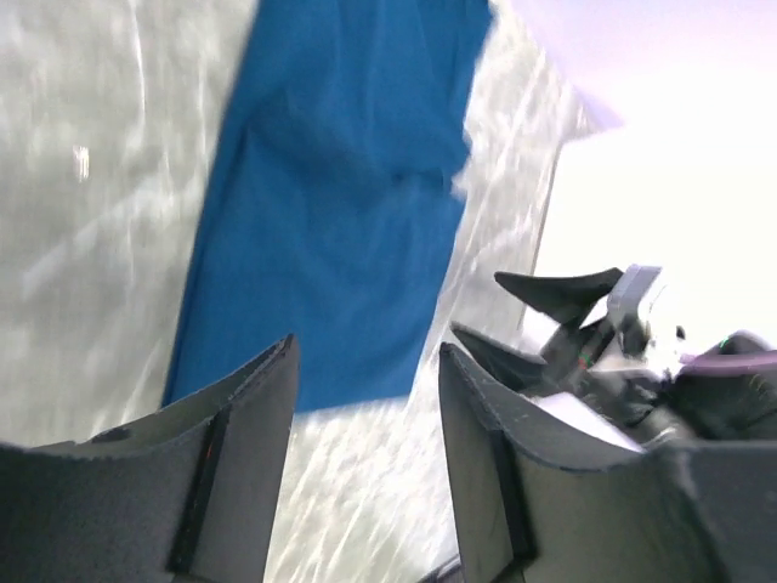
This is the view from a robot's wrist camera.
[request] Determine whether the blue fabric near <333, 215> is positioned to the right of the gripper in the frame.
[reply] No.
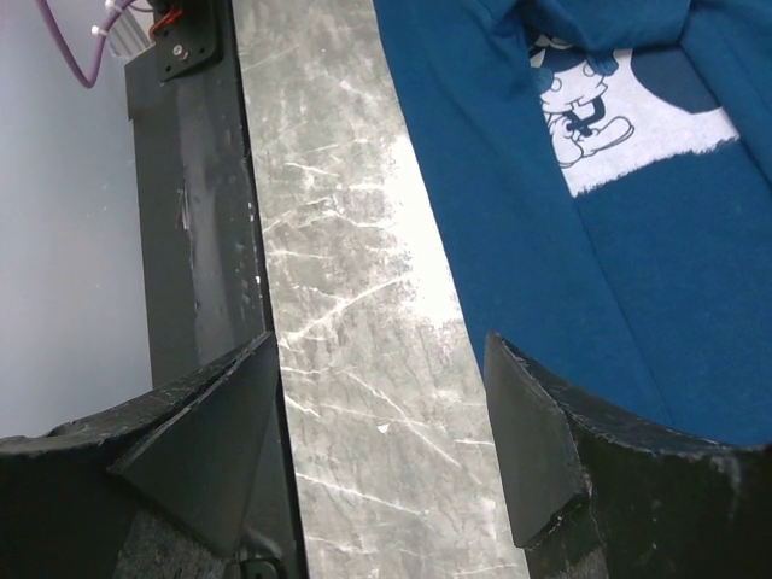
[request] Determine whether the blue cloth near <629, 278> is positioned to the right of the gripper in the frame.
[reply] Yes.
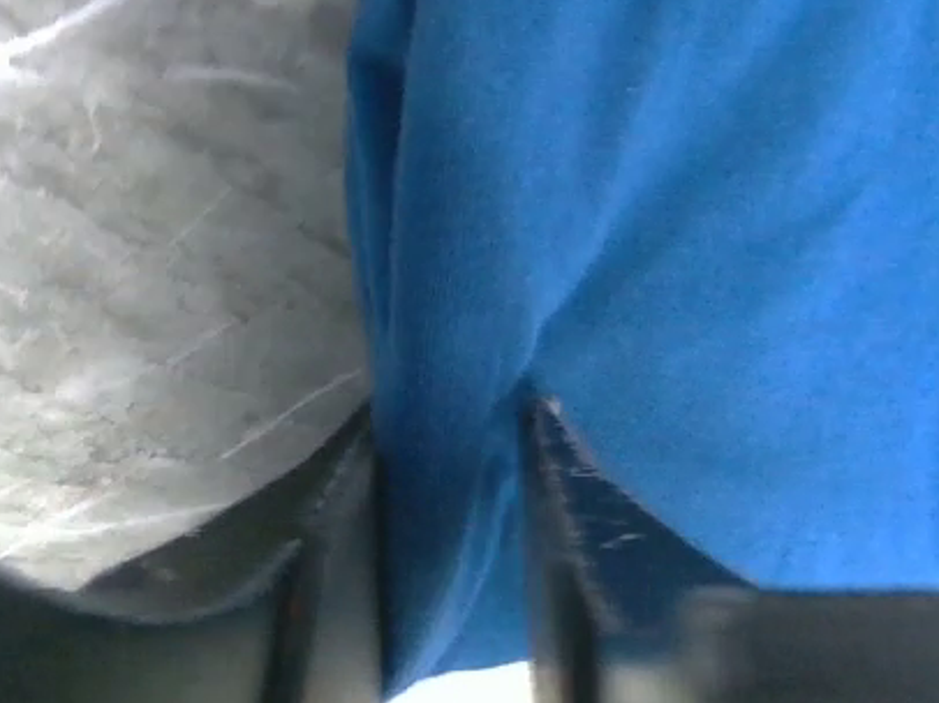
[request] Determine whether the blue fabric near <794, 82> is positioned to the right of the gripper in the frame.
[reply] Yes.
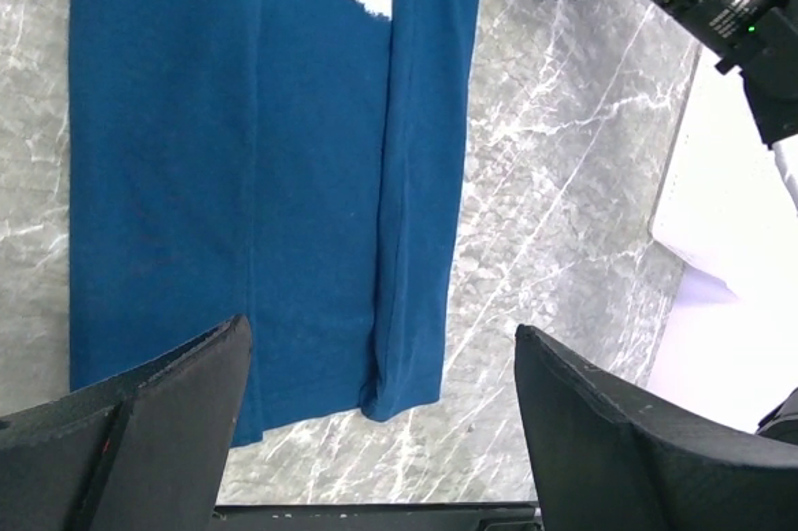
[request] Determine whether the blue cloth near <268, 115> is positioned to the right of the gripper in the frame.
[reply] No.
